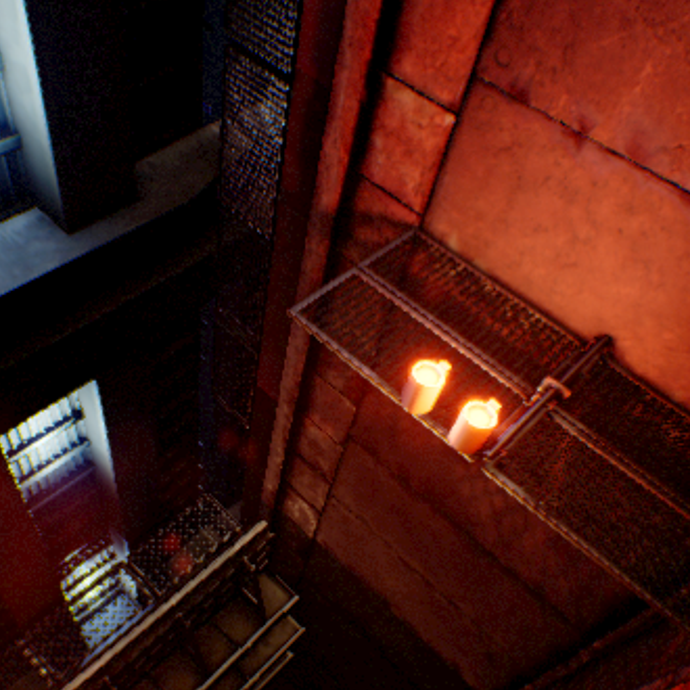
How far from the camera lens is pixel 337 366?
34.0 feet

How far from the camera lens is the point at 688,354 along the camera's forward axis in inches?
260

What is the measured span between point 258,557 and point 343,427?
5.87 metres

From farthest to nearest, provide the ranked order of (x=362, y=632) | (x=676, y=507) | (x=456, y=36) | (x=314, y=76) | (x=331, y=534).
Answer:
(x=362, y=632), (x=331, y=534), (x=314, y=76), (x=456, y=36), (x=676, y=507)

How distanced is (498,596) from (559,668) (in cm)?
135

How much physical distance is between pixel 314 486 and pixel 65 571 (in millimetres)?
21710

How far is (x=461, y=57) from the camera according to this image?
265 inches

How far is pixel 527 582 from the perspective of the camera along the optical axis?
32.3 ft

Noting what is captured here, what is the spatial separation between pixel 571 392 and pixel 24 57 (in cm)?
1223

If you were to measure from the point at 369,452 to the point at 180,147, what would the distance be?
11.8 metres

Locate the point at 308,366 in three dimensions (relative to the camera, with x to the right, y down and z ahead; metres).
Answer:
(-0.62, 0.40, 10.85)

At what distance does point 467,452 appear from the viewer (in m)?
6.00

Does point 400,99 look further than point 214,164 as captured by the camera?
No

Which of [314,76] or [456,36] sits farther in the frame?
[314,76]

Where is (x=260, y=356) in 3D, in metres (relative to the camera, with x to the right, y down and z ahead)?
(-1.57, 0.26, 12.15)

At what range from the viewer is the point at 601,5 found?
5818 millimetres

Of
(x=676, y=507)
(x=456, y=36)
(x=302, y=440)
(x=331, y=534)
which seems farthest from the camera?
(x=331, y=534)

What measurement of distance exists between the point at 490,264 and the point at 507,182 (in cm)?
92

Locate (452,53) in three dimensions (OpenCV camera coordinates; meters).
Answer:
(0.96, -2.65, 6.77)

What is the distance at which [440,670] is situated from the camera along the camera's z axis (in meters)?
13.1

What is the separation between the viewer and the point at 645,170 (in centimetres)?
618

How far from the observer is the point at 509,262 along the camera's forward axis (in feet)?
24.5

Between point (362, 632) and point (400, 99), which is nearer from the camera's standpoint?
point (400, 99)
